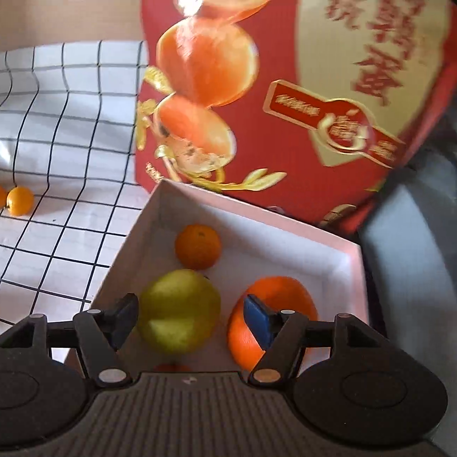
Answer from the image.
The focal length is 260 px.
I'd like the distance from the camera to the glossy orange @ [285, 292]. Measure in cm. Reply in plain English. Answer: About 17cm.
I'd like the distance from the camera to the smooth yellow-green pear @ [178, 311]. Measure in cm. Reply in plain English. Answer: About 17cm.
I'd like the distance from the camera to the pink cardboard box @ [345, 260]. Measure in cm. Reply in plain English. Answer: About 22cm.
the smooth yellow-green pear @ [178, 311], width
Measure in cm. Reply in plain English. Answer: 6cm or so.
